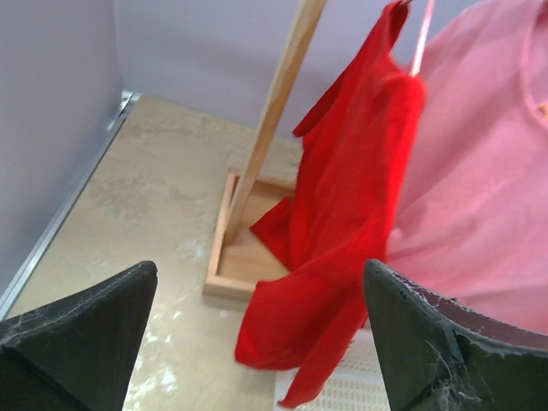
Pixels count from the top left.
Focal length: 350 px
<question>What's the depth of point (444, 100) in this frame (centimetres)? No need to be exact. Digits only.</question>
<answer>46</answer>
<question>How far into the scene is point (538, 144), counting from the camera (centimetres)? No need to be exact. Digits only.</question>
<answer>34</answer>
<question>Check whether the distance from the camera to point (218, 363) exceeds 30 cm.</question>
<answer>Yes.</answer>
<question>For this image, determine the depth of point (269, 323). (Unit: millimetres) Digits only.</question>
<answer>329</answer>
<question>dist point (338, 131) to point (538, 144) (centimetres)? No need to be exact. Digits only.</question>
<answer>23</answer>
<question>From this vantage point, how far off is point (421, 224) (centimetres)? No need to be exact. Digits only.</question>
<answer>48</answer>
